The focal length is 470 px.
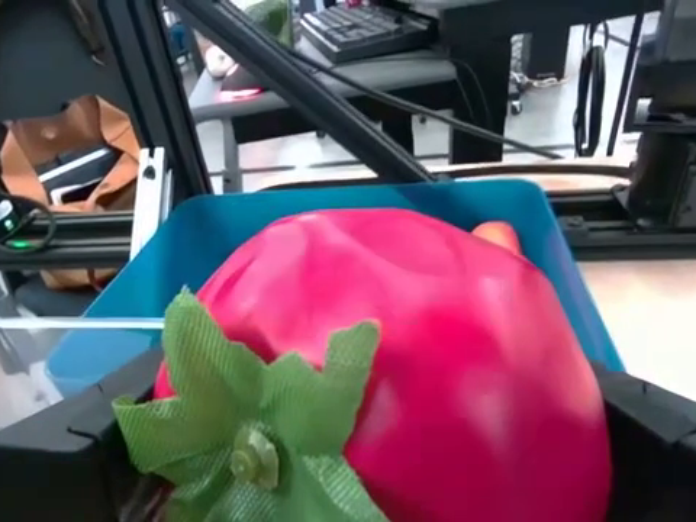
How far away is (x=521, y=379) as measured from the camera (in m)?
0.061

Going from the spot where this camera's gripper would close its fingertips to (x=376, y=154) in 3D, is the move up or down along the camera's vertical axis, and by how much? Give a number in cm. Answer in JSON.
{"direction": "up", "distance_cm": 9.6}

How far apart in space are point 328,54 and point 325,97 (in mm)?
440

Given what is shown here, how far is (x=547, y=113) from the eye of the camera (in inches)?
83.80

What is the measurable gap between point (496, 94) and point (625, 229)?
32.7 cm

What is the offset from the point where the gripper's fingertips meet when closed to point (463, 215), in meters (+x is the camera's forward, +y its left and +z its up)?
(0.233, -0.079, 0.052)

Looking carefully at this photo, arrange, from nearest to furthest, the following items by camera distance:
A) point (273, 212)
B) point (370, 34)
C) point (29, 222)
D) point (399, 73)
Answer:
1. point (273, 212)
2. point (29, 222)
3. point (399, 73)
4. point (370, 34)

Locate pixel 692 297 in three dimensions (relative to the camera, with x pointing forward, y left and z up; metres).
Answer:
(0.310, -0.216, -0.023)

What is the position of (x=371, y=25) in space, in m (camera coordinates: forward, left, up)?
(0.762, -0.037, 0.379)

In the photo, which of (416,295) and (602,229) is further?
(602,229)

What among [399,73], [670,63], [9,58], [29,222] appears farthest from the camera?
[9,58]

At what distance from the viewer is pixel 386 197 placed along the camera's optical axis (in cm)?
34.4

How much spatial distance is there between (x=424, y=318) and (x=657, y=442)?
3.4 cm

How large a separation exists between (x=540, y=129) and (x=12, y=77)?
183.3 cm

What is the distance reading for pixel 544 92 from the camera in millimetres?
2366

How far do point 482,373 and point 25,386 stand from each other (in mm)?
230

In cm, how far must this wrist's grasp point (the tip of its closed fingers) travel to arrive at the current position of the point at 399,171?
25.2

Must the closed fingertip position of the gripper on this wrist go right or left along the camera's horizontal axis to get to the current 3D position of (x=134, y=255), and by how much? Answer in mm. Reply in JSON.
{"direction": "left", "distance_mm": 149}

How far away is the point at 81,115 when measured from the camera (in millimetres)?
923

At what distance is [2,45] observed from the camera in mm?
785

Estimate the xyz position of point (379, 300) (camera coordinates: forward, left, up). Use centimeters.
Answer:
(6.3, -0.4, -0.5)

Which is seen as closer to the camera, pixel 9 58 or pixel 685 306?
pixel 685 306

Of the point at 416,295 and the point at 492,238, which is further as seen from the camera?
the point at 492,238

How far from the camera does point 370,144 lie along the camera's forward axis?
0.337m

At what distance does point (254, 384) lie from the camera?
6.0cm

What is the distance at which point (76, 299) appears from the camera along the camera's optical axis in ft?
2.644

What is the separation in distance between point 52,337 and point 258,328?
6.96 inches
